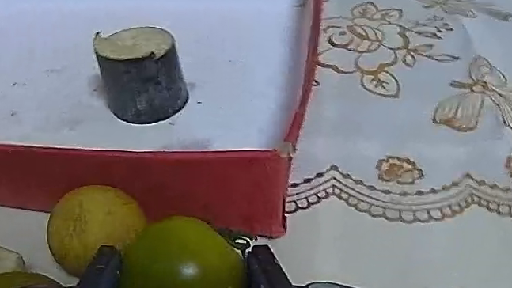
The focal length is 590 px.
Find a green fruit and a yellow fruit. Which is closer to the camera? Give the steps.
Green fruit: pixel (181, 284), depth ≈ 12.7 cm
Yellow fruit: pixel (89, 220), depth ≈ 16.5 cm
Compare the depths: 12.7 < 16.5
Closer: green fruit
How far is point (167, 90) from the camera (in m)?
0.24
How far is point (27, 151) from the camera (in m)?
0.19
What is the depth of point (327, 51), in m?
0.30
